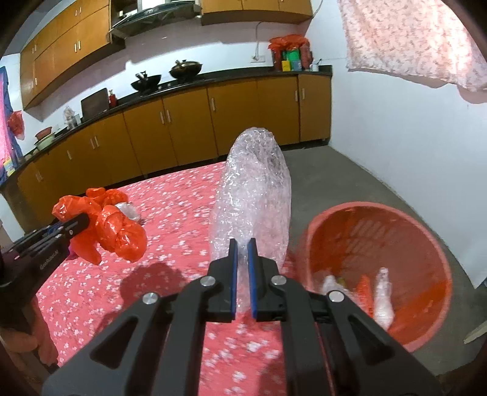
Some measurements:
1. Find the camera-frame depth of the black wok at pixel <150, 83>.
51.8 inches.
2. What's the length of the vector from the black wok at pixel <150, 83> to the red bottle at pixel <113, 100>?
24.3 inches.
